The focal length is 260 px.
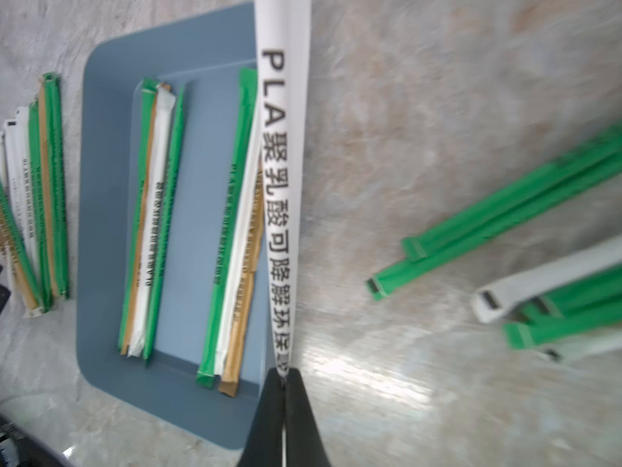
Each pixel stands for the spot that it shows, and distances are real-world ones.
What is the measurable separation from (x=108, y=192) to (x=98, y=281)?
0.08 meters

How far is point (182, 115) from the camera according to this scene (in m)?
0.22

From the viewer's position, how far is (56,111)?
0.28 meters

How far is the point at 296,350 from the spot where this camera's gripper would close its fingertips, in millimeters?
106

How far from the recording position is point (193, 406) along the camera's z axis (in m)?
0.19

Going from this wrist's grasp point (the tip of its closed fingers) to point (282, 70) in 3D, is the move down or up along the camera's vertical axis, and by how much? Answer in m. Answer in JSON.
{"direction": "up", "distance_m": 0.081}

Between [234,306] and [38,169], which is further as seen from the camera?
[38,169]

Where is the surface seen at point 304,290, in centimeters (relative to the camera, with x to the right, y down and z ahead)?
(-0.6, 4.0, 19.4)

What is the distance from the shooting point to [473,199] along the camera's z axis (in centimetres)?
16.3

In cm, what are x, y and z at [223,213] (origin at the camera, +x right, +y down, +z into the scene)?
(-7.3, -1.5, 21.0)

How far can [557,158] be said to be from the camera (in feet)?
0.48

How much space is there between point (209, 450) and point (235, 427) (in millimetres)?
74

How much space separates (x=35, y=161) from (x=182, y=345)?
0.927 feet

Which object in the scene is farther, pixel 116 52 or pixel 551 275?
pixel 116 52

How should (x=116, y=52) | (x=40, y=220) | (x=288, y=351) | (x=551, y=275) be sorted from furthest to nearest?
1. (x=40, y=220)
2. (x=116, y=52)
3. (x=551, y=275)
4. (x=288, y=351)

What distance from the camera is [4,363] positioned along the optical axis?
1.062 ft

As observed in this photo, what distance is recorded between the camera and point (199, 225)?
8.54 inches

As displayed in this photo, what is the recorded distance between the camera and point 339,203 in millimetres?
186

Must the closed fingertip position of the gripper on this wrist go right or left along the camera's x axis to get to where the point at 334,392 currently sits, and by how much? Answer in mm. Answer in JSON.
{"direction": "right", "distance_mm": 23}

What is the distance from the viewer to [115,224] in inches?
9.21

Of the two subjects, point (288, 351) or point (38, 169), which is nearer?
point (288, 351)

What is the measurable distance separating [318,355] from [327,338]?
14 millimetres

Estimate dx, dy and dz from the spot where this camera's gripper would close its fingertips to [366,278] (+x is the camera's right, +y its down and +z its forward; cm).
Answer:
(4.4, -2.2, 8.6)

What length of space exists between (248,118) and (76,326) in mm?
221

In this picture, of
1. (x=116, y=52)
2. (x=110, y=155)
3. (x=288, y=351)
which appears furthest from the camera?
(x=110, y=155)

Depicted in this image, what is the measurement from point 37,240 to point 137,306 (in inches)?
7.30

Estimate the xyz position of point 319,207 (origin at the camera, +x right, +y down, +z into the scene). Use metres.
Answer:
(0.005, -0.017, 0.190)
